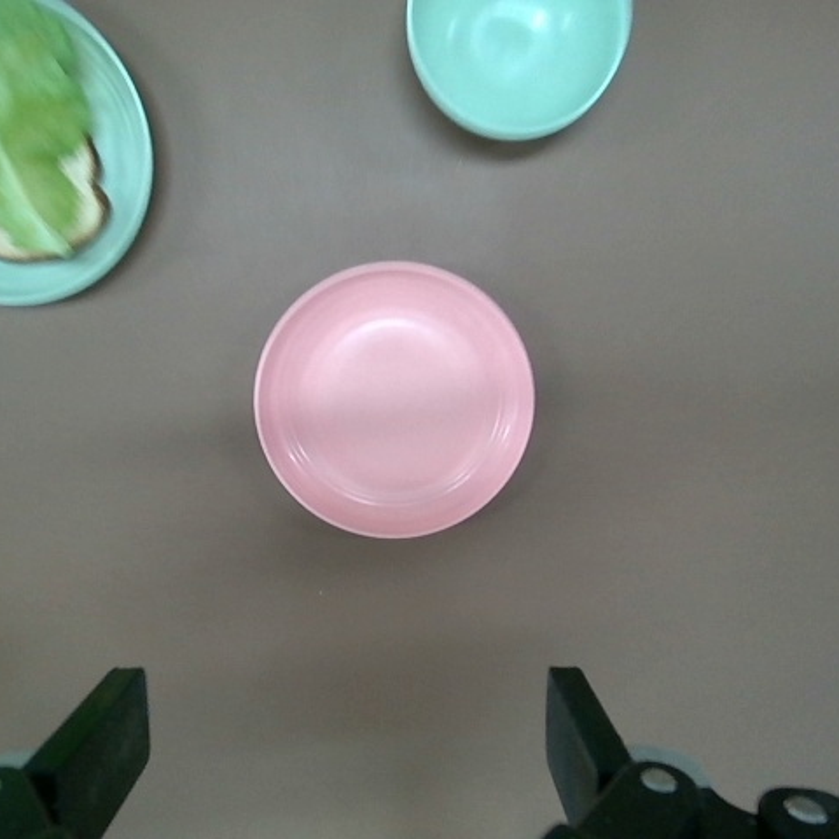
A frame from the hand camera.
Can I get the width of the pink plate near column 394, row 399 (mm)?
Around 198 mm across.
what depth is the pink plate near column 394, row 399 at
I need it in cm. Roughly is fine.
Roughly 50 cm.
